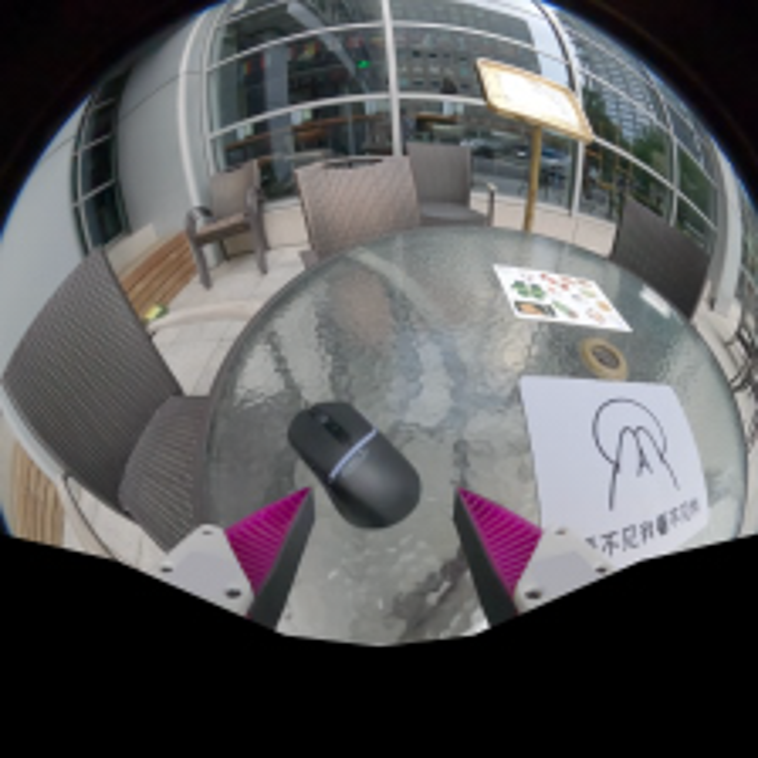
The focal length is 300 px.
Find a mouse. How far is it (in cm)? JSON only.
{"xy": [373, 485], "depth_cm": 18.5}
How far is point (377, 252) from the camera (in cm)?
50.1
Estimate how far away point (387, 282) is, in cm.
42.1
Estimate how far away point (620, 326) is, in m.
0.335
